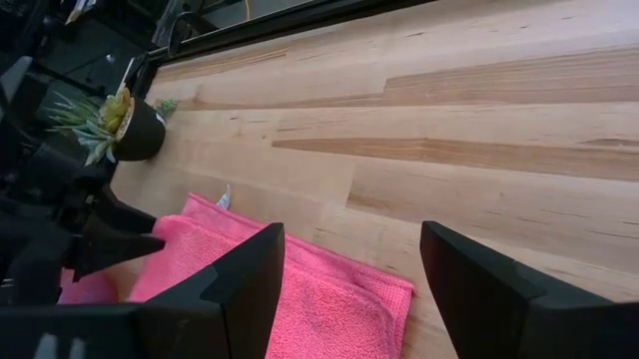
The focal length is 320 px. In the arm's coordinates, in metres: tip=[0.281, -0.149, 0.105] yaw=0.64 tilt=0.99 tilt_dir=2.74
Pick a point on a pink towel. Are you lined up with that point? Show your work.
Pink towel: at (344, 302)
Going straight down, the gripper lands at: (463, 278)
Gap right in the picture ≈ -0.082 m
Gap up in the picture ≈ -0.008 m
Picture right, in the arm's axes = (cos(yaw), sin(yaw)) = (cos(0.64), sin(0.64)) = (0.802, 0.597)
Picture up, in the arm's axes = (-sin(yaw), cos(yaw)) = (-0.597, 0.802)
Move = gap right × picture right + gap up × picture up = -0.082 × (0.802, 0.597) + (-0.008) × (-0.597, 0.802) = (-0.061, -0.055) m
Goal = tip + move = (0.281, -0.149) + (-0.061, -0.055) = (0.220, -0.204) m
Length of the move = √((-0.061)² + (-0.055)²) = 0.082 m
Lined up (within 0.02 m)? 0.082 ≥ 0.02, so no
